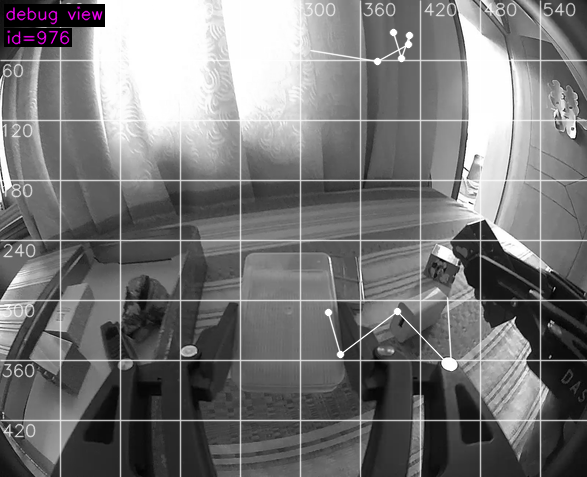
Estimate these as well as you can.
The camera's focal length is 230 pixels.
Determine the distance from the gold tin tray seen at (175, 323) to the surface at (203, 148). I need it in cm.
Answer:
31.0 cm
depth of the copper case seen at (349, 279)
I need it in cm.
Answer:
21.4 cm
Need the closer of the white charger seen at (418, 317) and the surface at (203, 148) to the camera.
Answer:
the white charger seen at (418, 317)
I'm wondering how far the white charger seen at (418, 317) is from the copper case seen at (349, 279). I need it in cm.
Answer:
8.1 cm
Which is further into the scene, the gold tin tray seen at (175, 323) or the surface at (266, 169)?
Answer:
the surface at (266, 169)
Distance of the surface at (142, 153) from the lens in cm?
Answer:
29.6 cm
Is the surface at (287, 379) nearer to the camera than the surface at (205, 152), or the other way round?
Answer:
the surface at (287, 379)
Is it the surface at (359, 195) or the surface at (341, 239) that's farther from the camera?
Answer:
the surface at (359, 195)
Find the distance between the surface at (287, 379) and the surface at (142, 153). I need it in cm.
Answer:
39.1 cm
